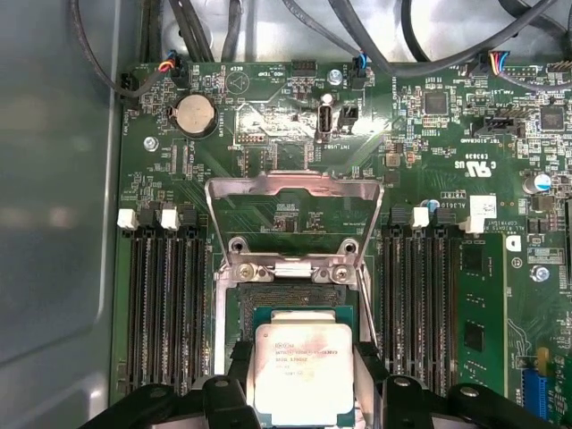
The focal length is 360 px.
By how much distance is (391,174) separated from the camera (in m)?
0.178

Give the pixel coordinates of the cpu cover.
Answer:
[242, 184]

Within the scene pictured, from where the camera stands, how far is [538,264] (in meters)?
0.172

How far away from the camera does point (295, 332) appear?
0.157 m

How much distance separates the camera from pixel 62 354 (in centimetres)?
14.3

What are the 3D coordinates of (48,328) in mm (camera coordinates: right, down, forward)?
(-90, 42, 135)

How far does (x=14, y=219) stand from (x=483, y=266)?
0.589ft

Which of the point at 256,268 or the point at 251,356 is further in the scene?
the point at 256,268

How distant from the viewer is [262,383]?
0.506ft

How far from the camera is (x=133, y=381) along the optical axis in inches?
6.77

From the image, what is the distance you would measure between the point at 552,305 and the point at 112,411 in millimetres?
193

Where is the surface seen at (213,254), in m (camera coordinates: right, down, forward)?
(-0.035, 0.018, 0.177)

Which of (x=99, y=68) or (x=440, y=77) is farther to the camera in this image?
(x=440, y=77)

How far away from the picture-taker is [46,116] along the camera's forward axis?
133 mm

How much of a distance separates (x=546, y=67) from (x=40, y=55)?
0.231m

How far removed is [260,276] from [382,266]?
60mm

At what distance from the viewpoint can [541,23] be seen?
0.577 feet
